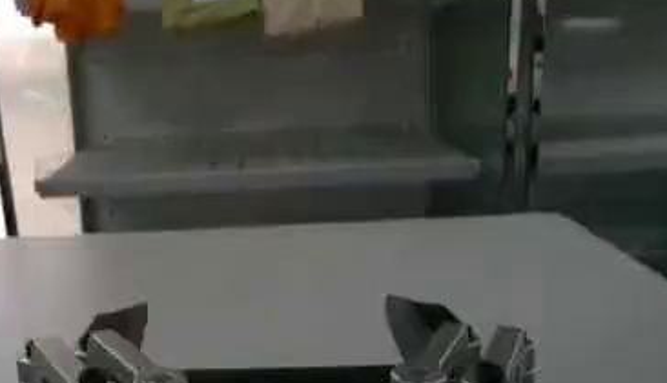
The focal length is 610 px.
| estimated 3D distance, pixel 383,70 to pixel 516,62 | 0.49 m |
| estimated 3D distance, pixel 283,341 to pixel 296,132 | 1.12 m |
| estimated 3D distance, pixel 272,185 to pixel 168,95 | 0.49 m |
